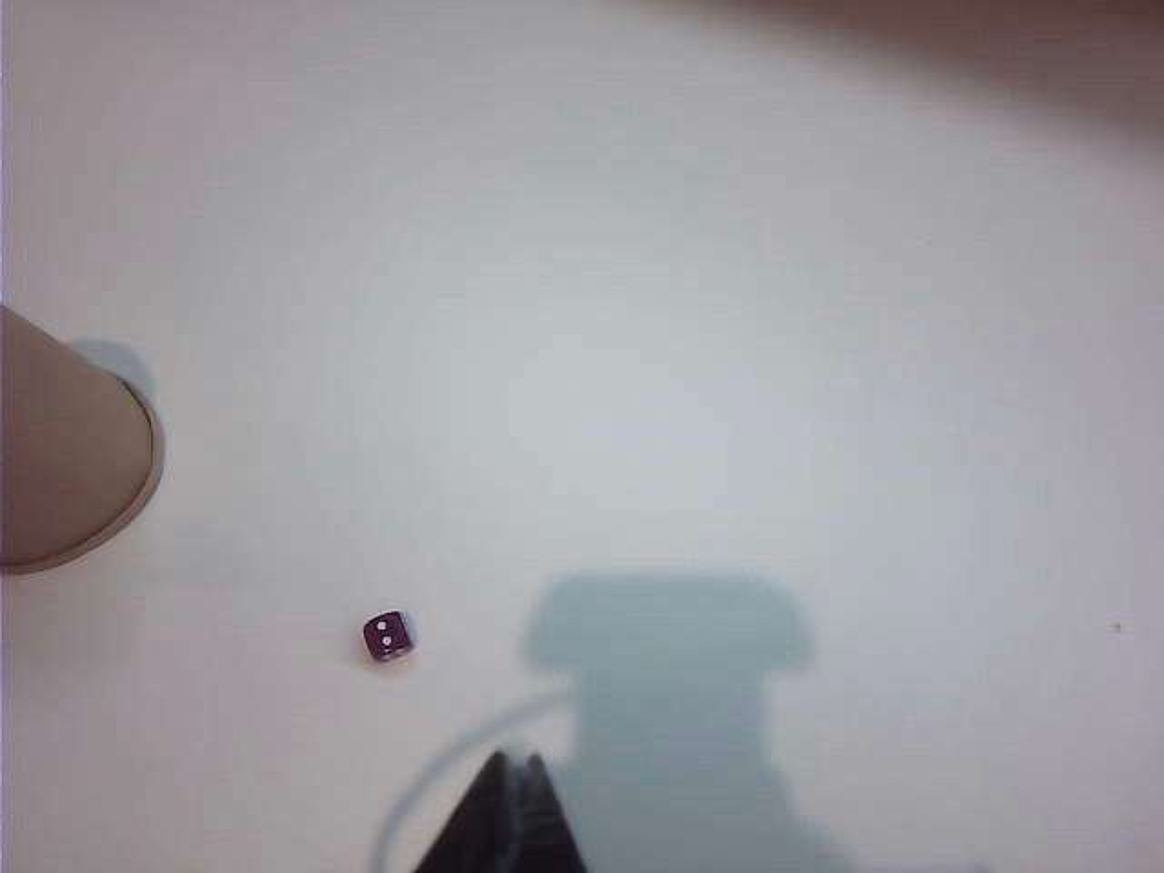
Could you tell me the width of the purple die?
approx. 1.3 cm

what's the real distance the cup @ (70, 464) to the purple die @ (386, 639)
approx. 10.6 cm

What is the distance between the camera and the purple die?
approx. 25.5 cm

